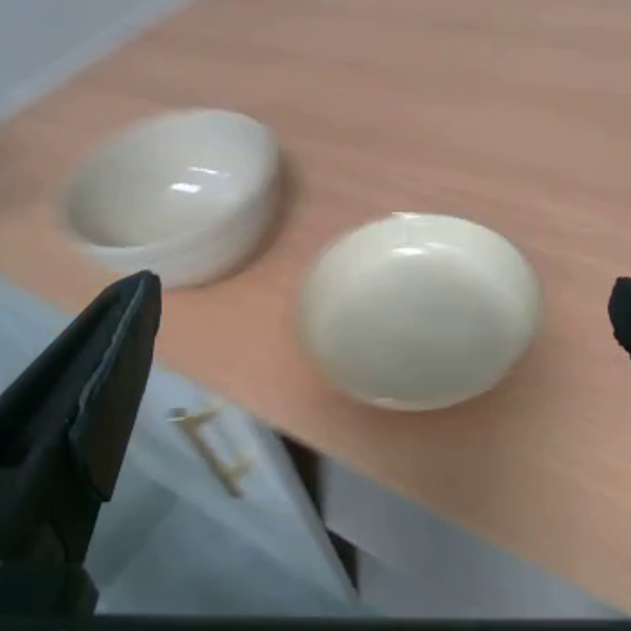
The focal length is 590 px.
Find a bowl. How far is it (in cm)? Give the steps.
Location: (423, 299)
Opposite edges: (301, 312), (540, 312)
Size in the image = 540 − 301 = 239 px
True size ≈ 13.3 cm
Distance = focal length × true size ÷ size in the image = 590 × 13.3 ÷ 239 = 32.8 cm
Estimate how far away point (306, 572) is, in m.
0.832
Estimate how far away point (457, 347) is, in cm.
31.9
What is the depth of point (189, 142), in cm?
42.2
